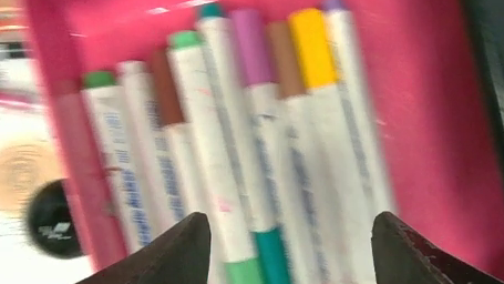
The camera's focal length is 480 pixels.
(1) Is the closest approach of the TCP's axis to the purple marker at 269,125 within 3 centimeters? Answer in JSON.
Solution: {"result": true}
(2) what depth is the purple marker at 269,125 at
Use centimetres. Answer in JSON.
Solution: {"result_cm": 19}
